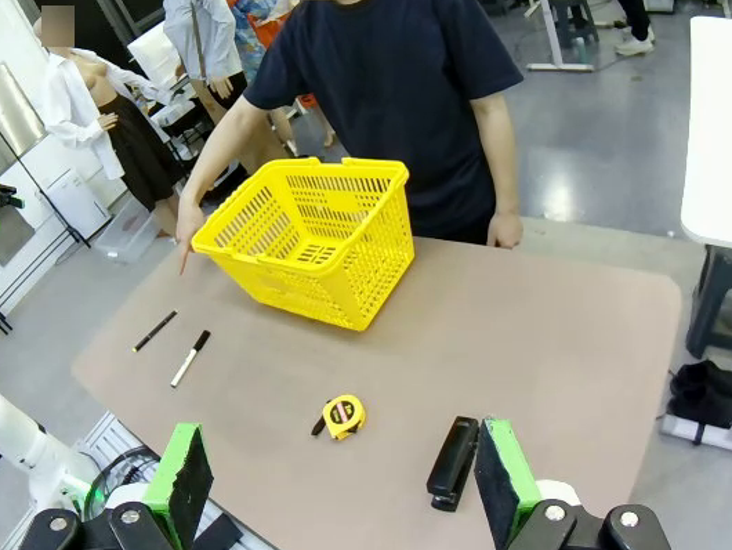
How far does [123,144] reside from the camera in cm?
218.9

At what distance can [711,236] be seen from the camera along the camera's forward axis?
711 mm

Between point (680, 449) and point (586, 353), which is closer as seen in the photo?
point (586, 353)

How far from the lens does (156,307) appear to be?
1120 mm

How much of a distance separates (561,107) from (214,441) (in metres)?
2.88

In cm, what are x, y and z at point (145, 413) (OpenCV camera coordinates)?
(-42.0, 26.8, 87.0)

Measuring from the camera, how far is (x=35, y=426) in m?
0.87

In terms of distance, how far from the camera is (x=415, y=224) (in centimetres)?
107.2

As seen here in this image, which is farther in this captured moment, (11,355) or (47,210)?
(47,210)

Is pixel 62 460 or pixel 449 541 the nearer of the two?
pixel 449 541

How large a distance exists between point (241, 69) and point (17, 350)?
8.853 ft

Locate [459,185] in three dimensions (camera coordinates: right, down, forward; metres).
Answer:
(0.190, -0.180, 0.994)

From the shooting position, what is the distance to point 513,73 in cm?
83.1

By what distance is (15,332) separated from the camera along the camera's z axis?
10.682ft

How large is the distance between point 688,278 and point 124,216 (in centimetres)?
377.2

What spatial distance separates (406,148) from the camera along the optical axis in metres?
0.95

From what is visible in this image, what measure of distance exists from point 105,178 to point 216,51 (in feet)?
7.87

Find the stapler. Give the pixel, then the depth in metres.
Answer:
(455, 462), 0.572 metres
